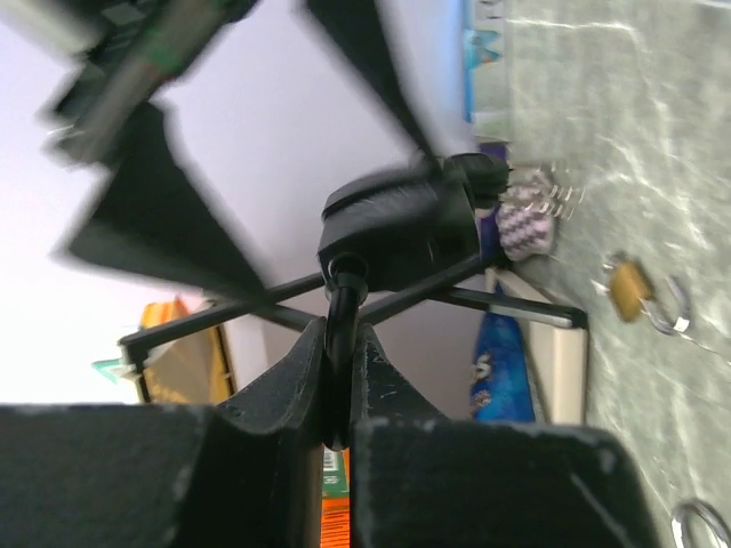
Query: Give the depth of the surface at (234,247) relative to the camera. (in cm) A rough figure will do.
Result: 19 cm
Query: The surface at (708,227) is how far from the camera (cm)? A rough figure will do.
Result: 25 cm
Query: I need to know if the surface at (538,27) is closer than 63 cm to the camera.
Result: yep
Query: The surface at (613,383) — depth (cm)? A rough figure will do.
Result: 37 cm
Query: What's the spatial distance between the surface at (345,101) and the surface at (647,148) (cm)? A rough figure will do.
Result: 42 cm
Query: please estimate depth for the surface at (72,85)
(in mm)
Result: 131 mm
